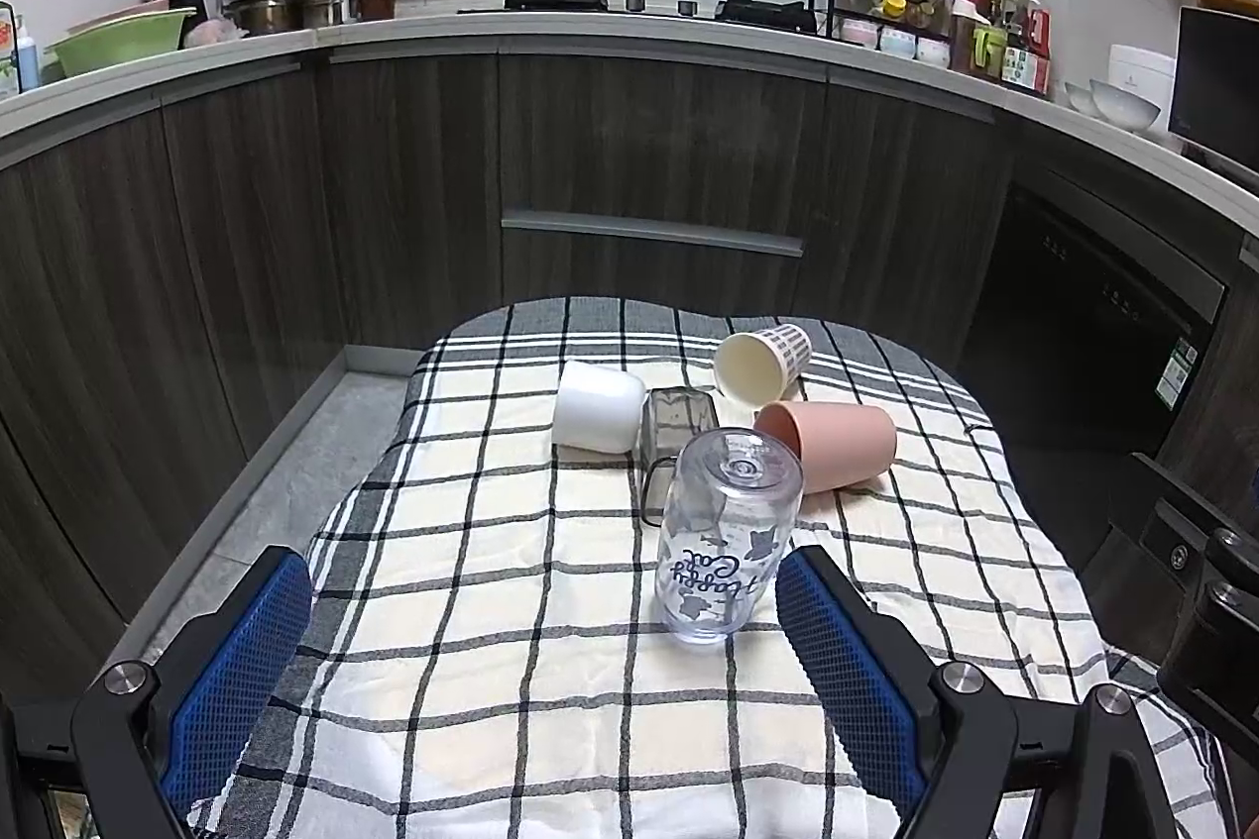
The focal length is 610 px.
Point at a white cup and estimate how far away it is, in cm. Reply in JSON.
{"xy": [597, 402], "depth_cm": 45.6}
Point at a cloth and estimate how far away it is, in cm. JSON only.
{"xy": [487, 733], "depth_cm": 28.9}
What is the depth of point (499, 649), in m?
0.337
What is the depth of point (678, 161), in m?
1.042
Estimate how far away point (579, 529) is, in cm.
42.1
